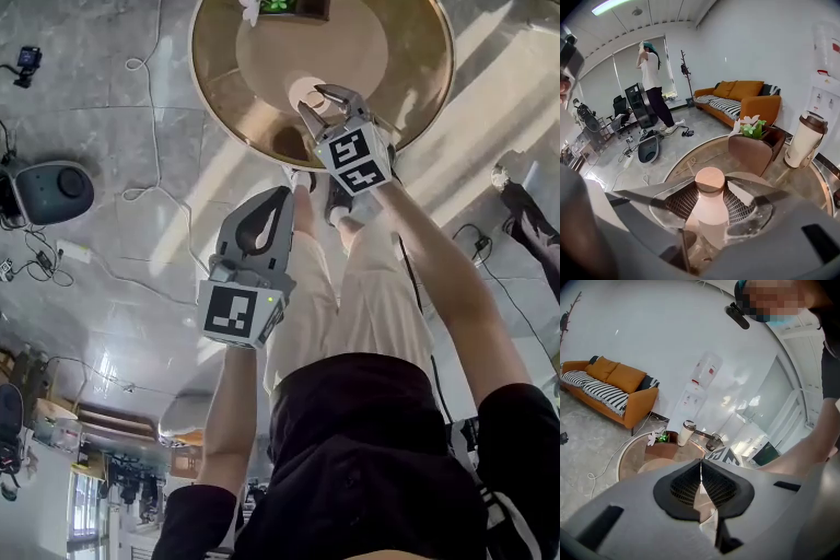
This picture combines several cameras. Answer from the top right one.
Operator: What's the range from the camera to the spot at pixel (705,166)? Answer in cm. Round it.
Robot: 35 cm
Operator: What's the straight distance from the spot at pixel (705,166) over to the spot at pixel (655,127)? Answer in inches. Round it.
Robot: 76 in
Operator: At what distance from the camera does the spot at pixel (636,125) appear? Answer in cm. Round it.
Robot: 236 cm
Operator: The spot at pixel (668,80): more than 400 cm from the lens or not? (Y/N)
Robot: N
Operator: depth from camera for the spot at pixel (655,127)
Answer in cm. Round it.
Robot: 190 cm
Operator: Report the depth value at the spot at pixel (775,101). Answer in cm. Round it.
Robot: 69 cm
